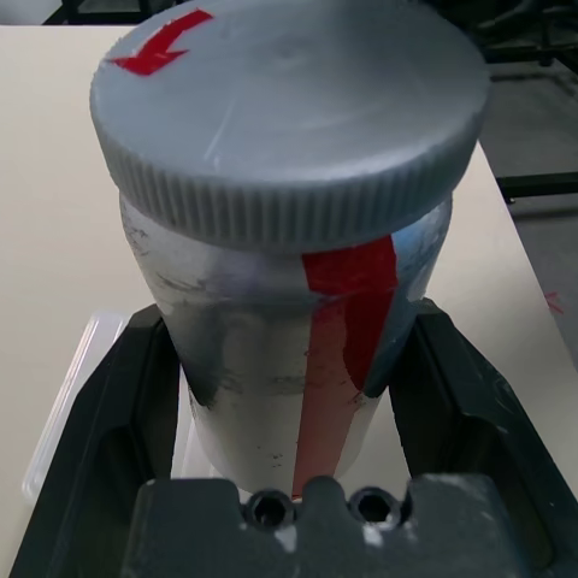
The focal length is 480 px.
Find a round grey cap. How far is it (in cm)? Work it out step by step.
Position in the image: (270, 125)
Opposite edges: (95, 125), (479, 125)
Size in pixels = 479 - 95 = 384 px
Actual size ≈ 4.6 cm
Distance from the camera = focal length · actual size / size in pixels = 480 · 4.6 / 384 = 5.8 cm
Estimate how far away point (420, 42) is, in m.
0.063
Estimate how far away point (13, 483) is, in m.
0.200
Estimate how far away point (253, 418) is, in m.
0.093
